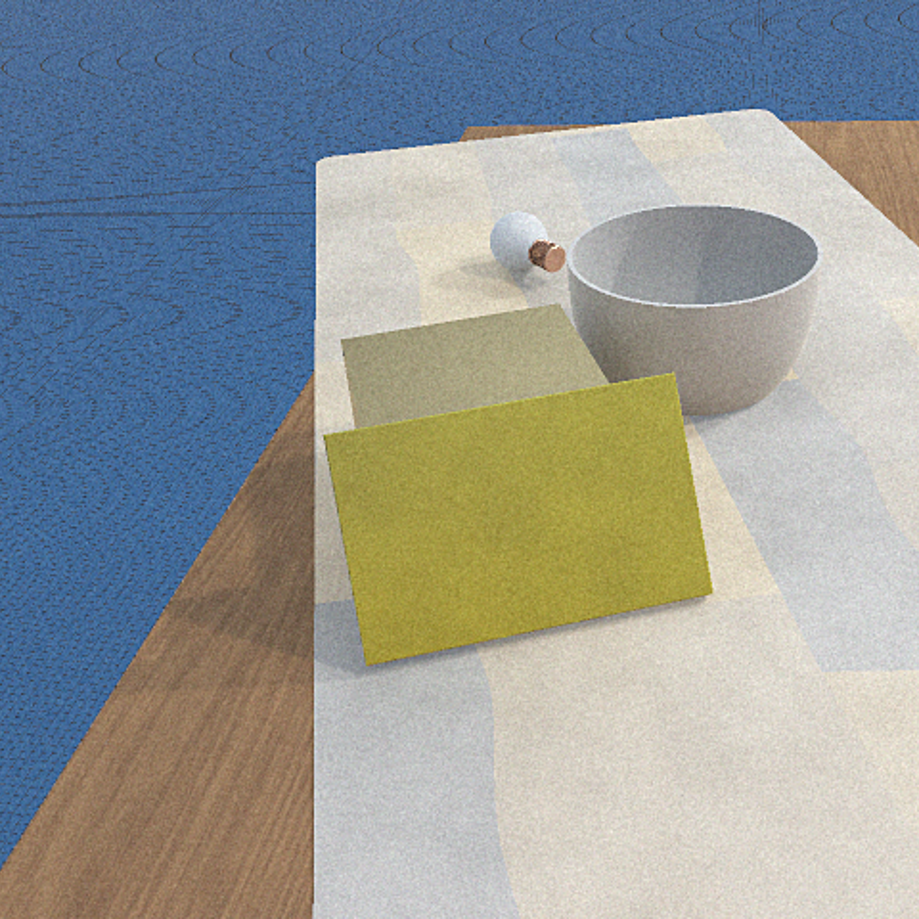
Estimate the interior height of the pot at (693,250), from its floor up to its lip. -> 5.2 cm
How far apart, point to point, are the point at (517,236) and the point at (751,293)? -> 12.7 cm
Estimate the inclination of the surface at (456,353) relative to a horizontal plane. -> 0°
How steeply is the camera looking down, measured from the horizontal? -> 33°
